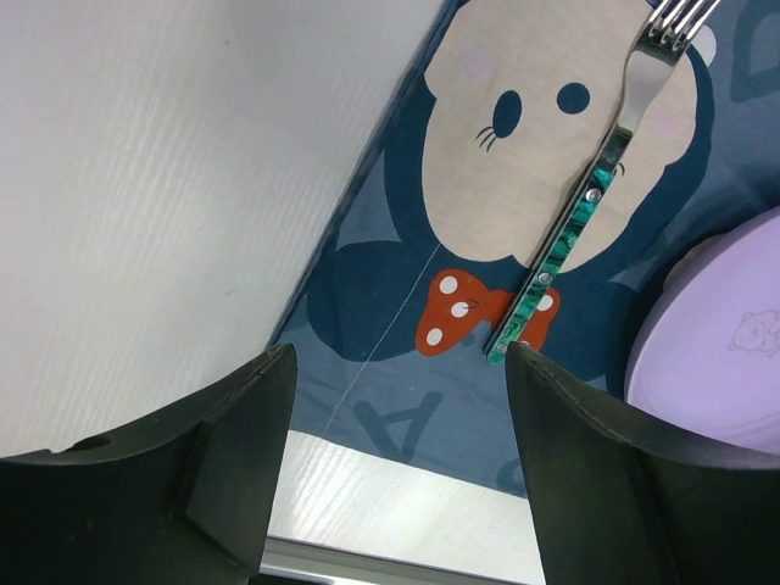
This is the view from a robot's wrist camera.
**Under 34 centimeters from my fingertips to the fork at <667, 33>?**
Yep

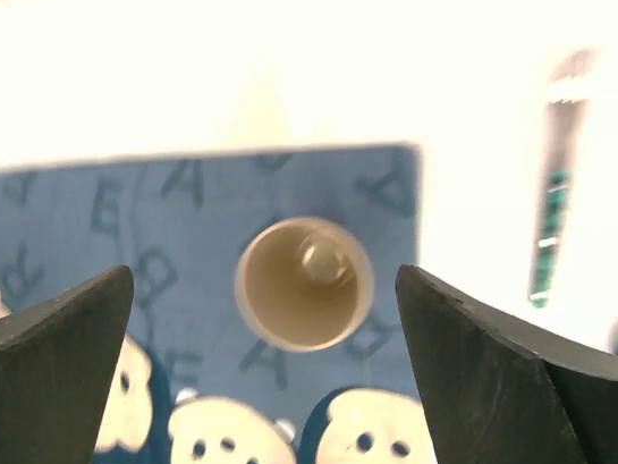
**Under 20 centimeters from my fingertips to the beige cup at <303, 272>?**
Nope

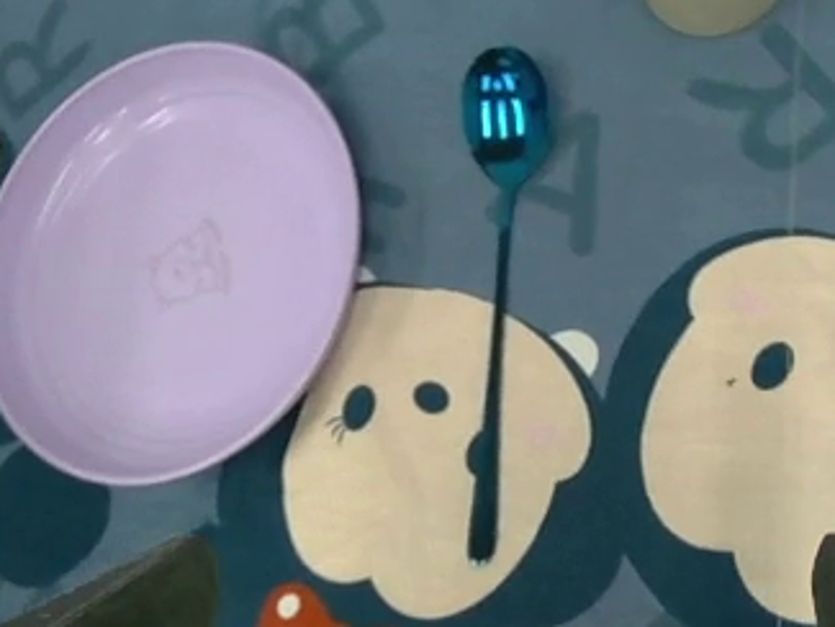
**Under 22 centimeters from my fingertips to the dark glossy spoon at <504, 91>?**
Nope

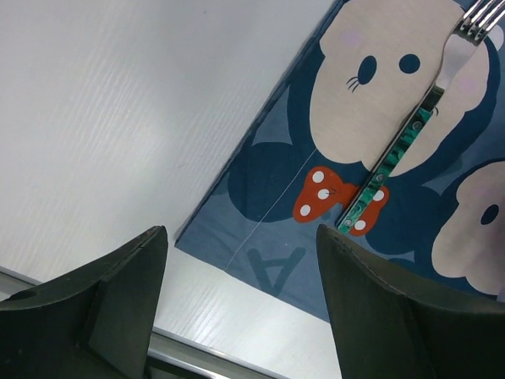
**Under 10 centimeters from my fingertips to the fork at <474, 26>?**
Nope

